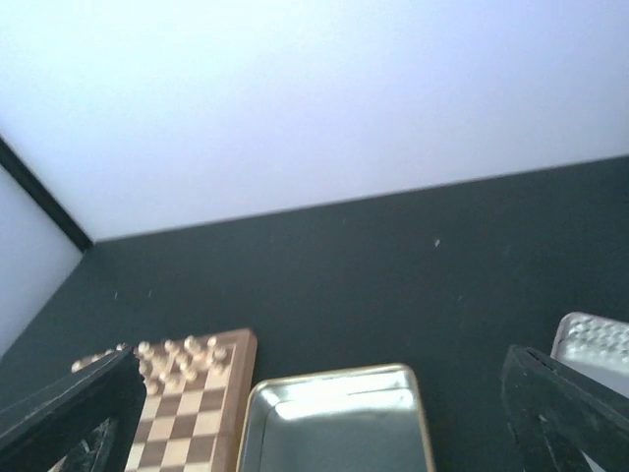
| the point at column 142, row 137 rearward offset from the point at column 607, row 441 | 68.7 centimeters. |
| closer one (the point at column 397, row 413, the point at column 185, row 33) | The point at column 397, row 413. |
| farther-by the point at column 378, row 294 vs the point at column 524, row 423 | 46.0 centimeters. |
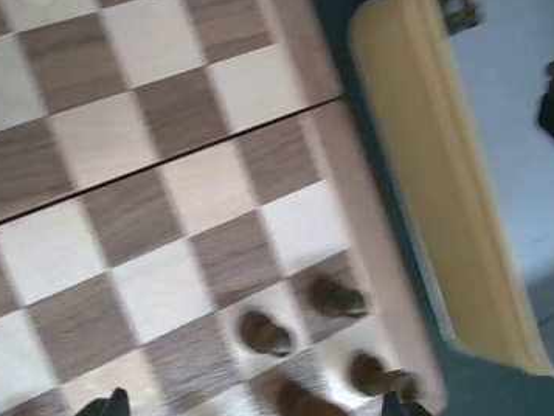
| closer one (the point at column 469, row 370, the point at column 342, row 323) | The point at column 342, row 323. |
| farther-by the point at column 342, row 65 vs the point at column 289, row 320 | 4.2 centimeters. |
